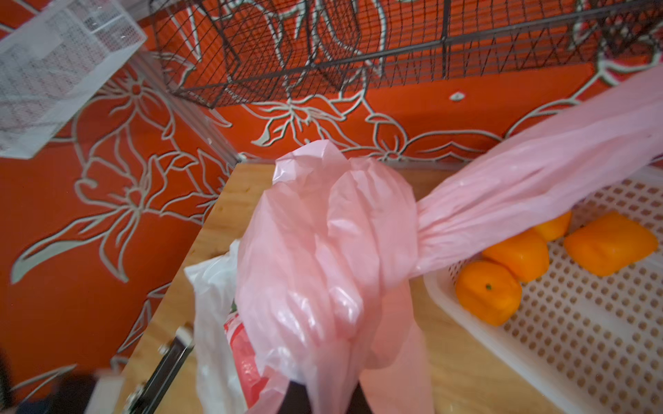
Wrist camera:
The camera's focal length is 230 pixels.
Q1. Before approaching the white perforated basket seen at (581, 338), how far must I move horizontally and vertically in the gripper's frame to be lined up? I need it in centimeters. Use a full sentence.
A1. The sideways and vertical offset from the gripper's axis to the white perforated basket seen at (581, 338) is 31.4 cm right and 17.9 cm down.

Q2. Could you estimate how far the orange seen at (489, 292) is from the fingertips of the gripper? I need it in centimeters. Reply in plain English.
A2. Distance from the fingertips to the orange seen at (489, 292): 29.8 cm.

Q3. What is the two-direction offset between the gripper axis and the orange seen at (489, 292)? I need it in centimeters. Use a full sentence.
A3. The in-plane displacement from the gripper axis to the orange seen at (489, 292) amounts to 21.0 cm right and 14.2 cm down.

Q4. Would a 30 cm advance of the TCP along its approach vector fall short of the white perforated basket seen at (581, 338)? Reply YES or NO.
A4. NO

